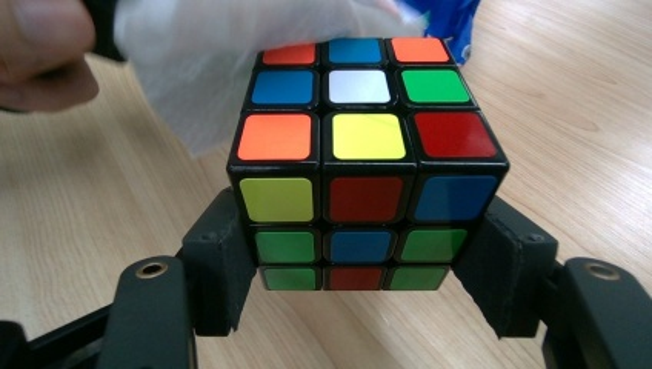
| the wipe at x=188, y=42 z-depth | 3.3 inches |
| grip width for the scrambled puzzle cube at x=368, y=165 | 2.2 inches |
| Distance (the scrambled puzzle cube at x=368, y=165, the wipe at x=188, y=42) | 2.3 inches |
